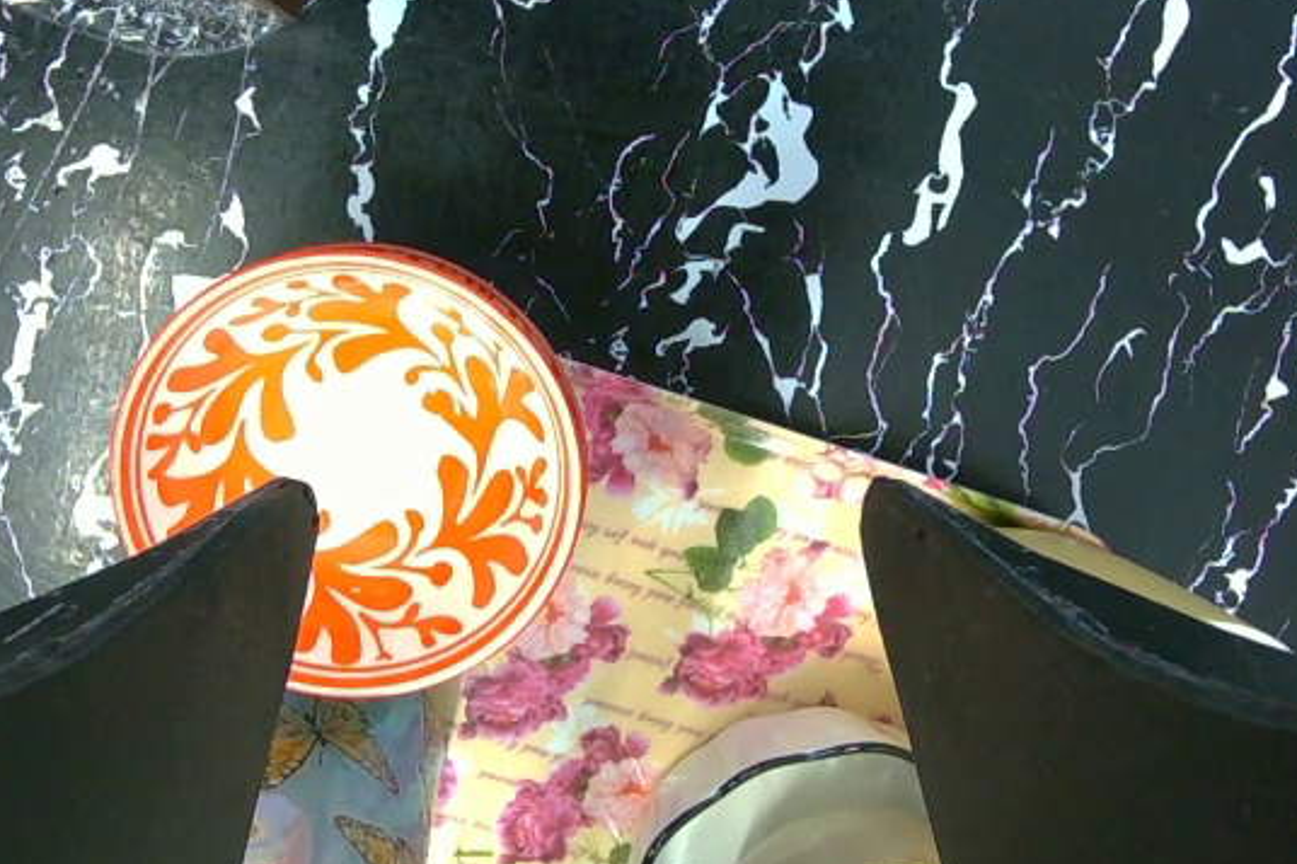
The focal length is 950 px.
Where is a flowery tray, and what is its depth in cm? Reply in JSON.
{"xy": [715, 603], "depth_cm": 31.9}
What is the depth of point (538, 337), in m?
0.238
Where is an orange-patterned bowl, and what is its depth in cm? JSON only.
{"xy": [369, 373], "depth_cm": 27.1}
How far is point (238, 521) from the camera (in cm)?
12.1
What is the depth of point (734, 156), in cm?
29.6
